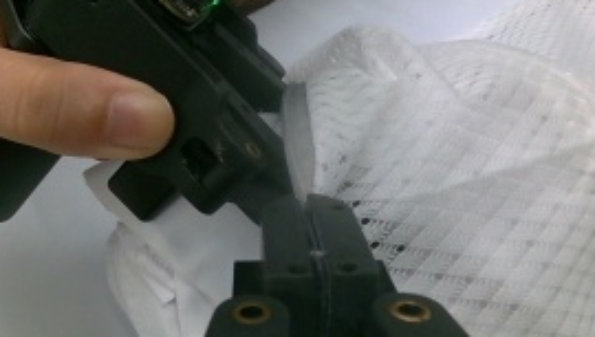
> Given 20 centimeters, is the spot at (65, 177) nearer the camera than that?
No.
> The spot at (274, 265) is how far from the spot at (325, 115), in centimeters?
About 9.6 centimeters apart.
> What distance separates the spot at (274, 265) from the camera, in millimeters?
The camera is 81 millimeters from the spot at (274, 265).
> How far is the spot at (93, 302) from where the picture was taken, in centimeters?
It's roughly 23.2 centimeters from the lens.
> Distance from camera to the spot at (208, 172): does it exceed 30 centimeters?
No.
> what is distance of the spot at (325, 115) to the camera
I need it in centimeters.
The spot at (325, 115) sits about 16.9 centimeters away.
